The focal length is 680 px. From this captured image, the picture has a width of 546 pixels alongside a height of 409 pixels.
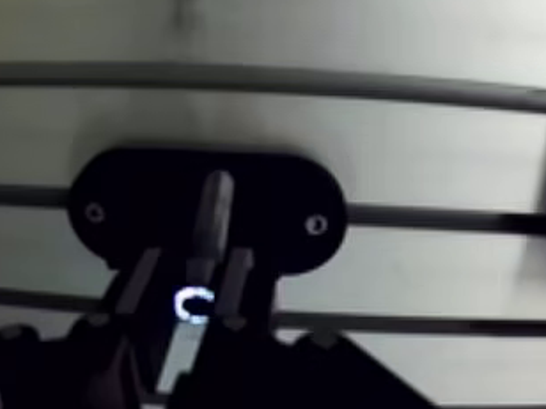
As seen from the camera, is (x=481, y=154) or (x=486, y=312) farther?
(x=486, y=312)

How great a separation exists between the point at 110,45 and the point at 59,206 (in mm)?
70

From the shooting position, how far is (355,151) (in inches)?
9.59

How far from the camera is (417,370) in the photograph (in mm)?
286

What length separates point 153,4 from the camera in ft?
0.732

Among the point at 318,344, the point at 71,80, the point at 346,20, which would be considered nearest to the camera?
the point at 318,344

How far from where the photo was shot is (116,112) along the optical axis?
24.2 centimetres

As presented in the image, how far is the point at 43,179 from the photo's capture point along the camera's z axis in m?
0.255

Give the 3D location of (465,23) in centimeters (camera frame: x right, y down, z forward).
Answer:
(6.5, -6.2, 21.9)

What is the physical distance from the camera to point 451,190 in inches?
9.74

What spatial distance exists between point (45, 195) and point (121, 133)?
47 mm

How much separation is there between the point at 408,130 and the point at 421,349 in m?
0.099

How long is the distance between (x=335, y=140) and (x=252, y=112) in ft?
0.103

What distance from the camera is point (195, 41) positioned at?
0.228 metres

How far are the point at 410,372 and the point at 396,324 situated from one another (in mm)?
25

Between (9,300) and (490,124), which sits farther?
(9,300)

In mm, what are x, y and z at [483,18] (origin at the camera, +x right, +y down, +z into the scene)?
(71, -64, 218)

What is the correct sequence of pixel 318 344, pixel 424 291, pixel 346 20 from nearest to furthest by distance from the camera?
pixel 318 344, pixel 346 20, pixel 424 291

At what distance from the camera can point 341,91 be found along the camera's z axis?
238 mm

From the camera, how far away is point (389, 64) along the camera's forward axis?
0.227 metres

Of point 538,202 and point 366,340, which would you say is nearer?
point 538,202

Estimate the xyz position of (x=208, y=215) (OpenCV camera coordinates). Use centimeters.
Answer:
(-1.8, 0.3, 19.0)

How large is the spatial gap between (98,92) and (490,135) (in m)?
0.143
